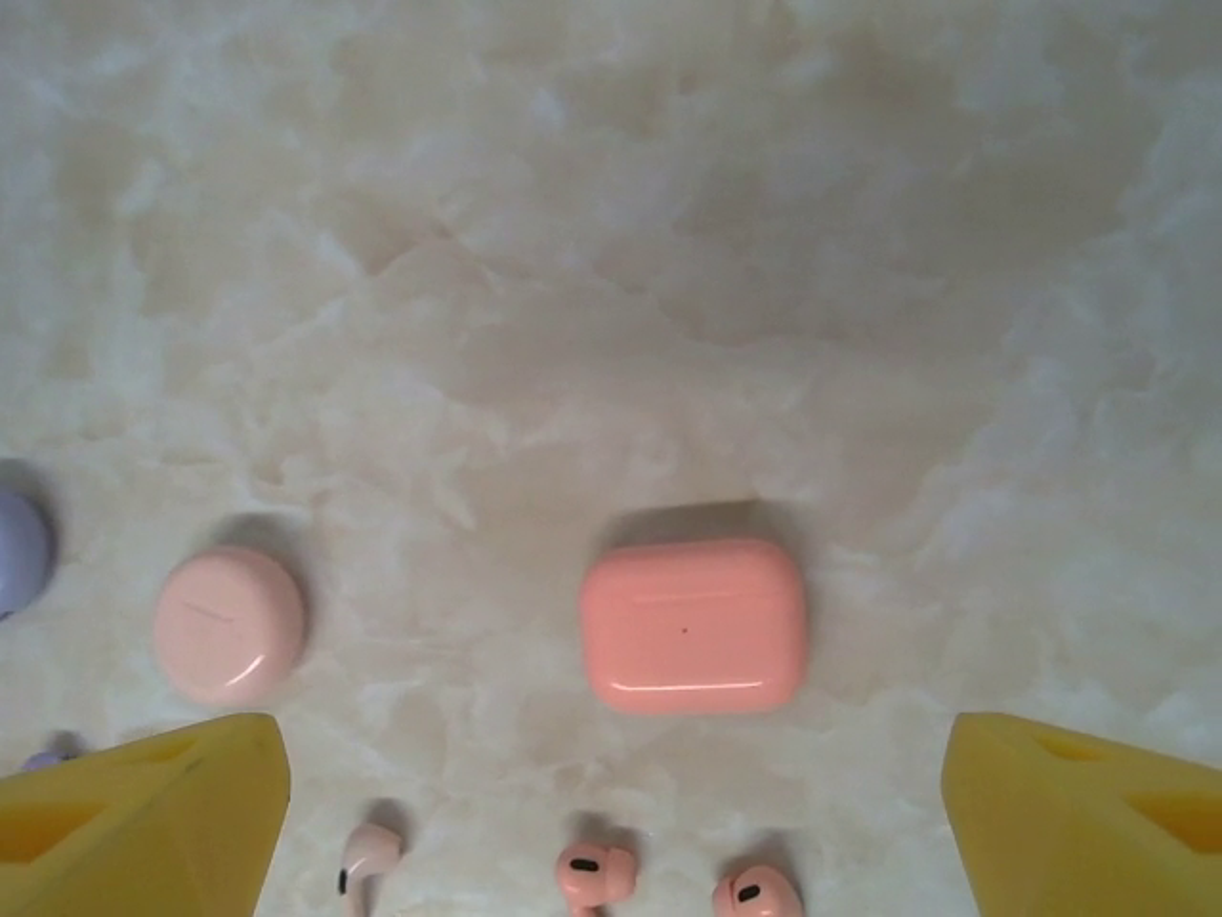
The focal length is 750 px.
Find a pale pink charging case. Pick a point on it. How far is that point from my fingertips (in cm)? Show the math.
Where the fingertips would meet: at (616, 750), depth ≈ 9.3 cm
Pale pink charging case: at (694, 629), depth ≈ 19.2 cm
Forward = object depth − fingertip depth = 19.2 − 9.3 = 9.9 cm
Right of the fingertips ≈ 2.0 cm
Down from the fingertips ≈ 0.6 cm
Total distance = √(forward² + right² + down²) = √(9.9² + 2.0² + 0.6²) = 10.1 cm
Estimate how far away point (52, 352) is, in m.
0.276
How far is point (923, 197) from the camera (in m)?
0.209
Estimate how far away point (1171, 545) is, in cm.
18.6
